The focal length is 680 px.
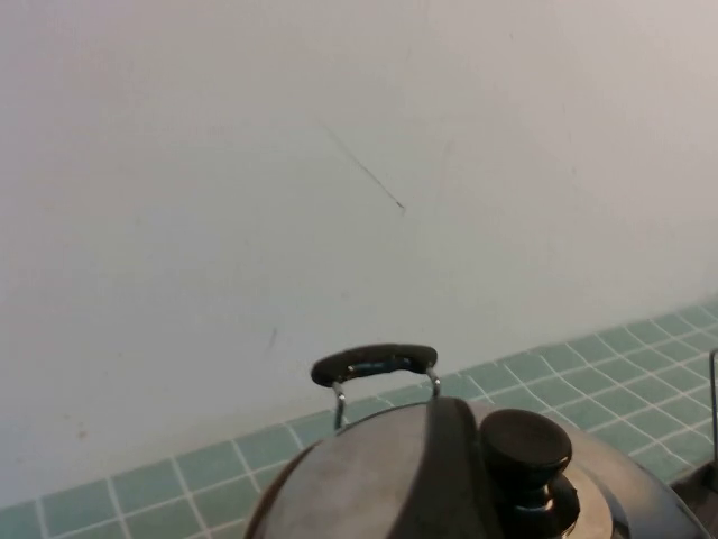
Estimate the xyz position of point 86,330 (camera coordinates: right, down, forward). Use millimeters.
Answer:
(-181, 36, 462)

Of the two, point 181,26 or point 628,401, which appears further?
point 628,401

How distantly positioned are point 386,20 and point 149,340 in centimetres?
28.3

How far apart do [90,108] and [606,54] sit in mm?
428

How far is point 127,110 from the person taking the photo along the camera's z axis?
0.421 meters

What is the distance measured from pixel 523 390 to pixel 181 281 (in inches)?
14.44

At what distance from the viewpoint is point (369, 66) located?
19.15 inches

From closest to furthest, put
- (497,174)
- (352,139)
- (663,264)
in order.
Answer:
(352,139) < (497,174) < (663,264)

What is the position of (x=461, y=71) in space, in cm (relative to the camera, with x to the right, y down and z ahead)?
(8.3, -16.0, 52.6)

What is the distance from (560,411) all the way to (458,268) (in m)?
0.173

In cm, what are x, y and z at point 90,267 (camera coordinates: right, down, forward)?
(-17.3, -0.7, 44.7)

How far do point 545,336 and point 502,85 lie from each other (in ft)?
0.960

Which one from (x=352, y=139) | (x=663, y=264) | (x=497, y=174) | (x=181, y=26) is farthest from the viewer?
(x=663, y=264)

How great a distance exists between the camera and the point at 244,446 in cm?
58.4

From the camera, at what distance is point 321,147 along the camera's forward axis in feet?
1.628

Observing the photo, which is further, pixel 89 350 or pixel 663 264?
pixel 663 264

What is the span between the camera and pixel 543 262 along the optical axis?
26.41 inches

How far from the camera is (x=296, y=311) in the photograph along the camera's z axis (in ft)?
1.795

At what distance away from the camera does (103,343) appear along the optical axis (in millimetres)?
472

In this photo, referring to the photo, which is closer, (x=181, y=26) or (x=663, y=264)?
(x=181, y=26)

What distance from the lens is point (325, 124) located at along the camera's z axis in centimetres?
49.0

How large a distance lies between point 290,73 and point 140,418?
275mm

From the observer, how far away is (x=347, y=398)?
24.44 inches
